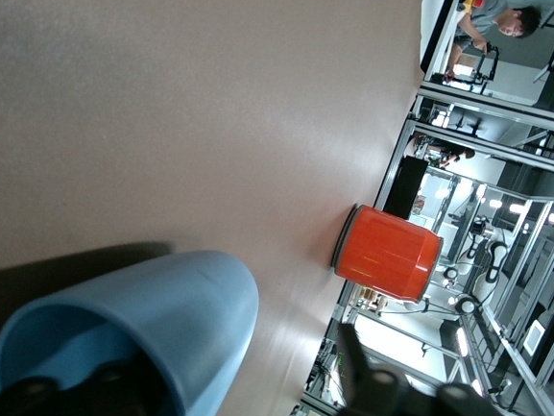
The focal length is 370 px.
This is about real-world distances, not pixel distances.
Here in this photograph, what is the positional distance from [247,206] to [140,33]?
0.551 feet

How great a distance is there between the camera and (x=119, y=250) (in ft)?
0.572

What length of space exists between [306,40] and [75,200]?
0.217m

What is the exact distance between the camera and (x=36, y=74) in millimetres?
112

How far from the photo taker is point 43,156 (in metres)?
0.124

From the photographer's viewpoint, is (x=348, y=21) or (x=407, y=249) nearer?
(x=348, y=21)

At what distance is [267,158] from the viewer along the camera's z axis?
11.72 inches

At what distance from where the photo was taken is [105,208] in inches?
6.19

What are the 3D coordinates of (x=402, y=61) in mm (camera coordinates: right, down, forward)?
(261, -304, 766)

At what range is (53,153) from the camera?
0.415ft

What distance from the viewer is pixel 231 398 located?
1.505 ft

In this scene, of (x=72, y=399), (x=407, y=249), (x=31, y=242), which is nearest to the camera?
(x=72, y=399)

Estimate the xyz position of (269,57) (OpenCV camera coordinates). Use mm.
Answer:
(-5, -98, 243)

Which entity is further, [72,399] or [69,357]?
[69,357]

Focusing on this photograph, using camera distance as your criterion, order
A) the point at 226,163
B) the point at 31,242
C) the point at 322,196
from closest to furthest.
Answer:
the point at 31,242 < the point at 226,163 < the point at 322,196

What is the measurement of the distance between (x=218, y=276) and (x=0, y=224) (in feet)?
0.285

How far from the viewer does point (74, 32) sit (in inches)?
4.67

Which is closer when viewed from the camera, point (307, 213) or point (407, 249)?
point (307, 213)

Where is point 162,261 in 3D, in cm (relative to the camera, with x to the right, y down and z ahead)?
(-5.1, 2.4, 16.5)

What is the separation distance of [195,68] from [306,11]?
5.21 inches

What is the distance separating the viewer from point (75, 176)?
13.8 centimetres

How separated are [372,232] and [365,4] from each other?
19.58 inches

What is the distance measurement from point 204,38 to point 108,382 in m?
0.149
